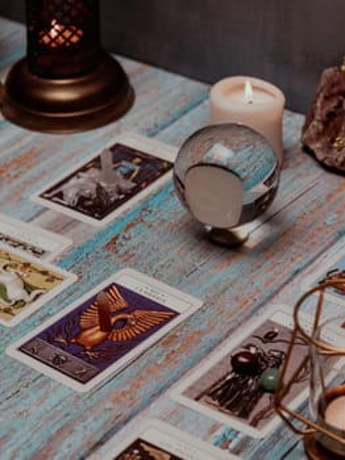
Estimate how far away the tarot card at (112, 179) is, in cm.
130.1
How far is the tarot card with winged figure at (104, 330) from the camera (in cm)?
113.7
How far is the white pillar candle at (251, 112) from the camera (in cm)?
129.6
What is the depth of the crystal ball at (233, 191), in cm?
117.8
